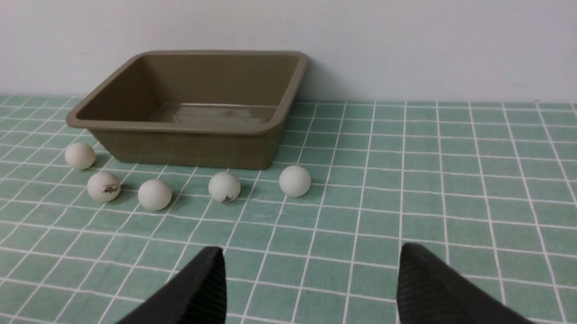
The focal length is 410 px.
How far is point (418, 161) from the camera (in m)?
0.553
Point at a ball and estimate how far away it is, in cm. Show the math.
Position in the image: (295, 181)
Endpoints: (283, 169), (306, 192)
Size in the image = sqrt((306 - 283)**2 + (192 - 169)**2) = 33 px
Real size ~ 4.0 cm
Depth = focal length * real size / size in the image = 410 * 4.0 / 33 = 49.7 cm
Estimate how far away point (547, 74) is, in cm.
59.7
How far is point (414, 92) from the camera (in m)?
0.660
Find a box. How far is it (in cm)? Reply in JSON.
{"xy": [180, 131], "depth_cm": 51.1}
